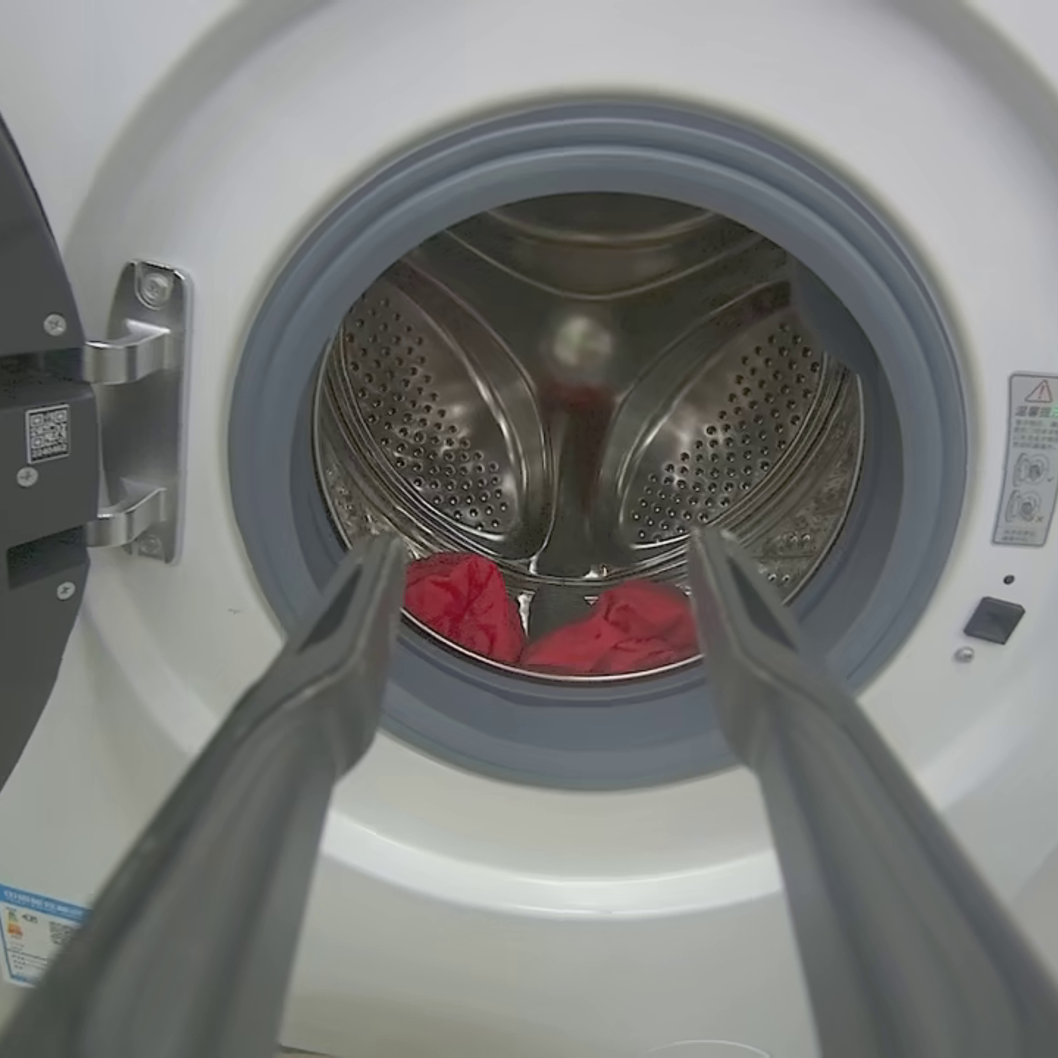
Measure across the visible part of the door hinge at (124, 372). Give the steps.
Physical span ≈ 12.2 cm
Edges: (116, 546), (130, 263)
Apparent span = √((130 - 116)² + (546 - 263)²) = 283 px
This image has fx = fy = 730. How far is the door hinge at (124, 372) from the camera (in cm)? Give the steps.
Depth = focal length × physical span / apparent span = 730 × 12.2 / 283 = 31.5 cm
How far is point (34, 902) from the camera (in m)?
0.451
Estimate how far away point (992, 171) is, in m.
0.271
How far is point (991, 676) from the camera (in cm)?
37.0
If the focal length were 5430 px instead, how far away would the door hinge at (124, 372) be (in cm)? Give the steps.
Depth = focal length × physical span / apparent span = 5430 × 12.2 / 283 = 234.1 cm
